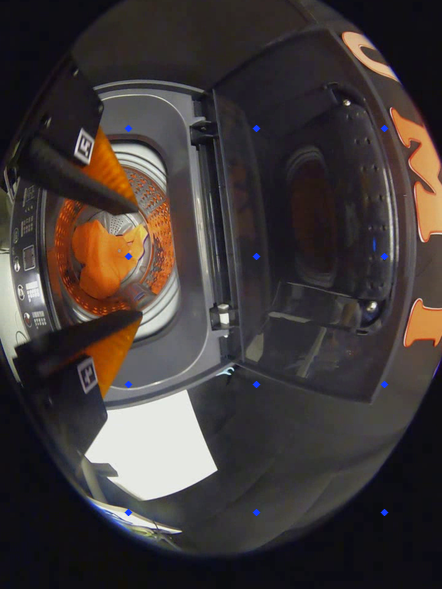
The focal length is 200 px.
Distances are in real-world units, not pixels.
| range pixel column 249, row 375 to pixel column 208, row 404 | 34.3 centimetres |
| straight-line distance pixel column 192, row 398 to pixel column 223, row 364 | 102.2 centimetres |
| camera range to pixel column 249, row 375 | 97.1 centimetres |
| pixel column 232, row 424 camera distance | 96.5 centimetres |
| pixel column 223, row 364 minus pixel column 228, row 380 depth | -83.7 centimetres |
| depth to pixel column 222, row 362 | 26.1 centimetres |
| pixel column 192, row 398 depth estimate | 109.6 centimetres |
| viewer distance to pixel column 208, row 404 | 104.1 centimetres |
